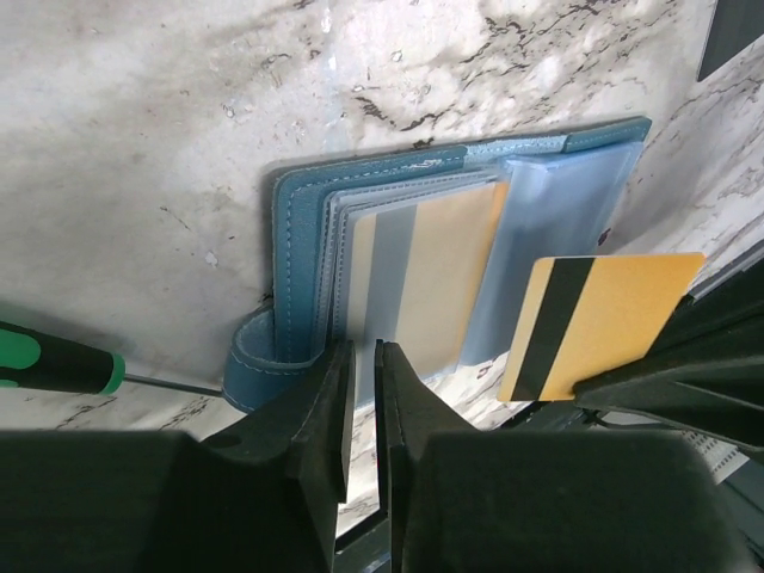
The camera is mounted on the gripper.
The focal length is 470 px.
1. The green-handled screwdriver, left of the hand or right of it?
left
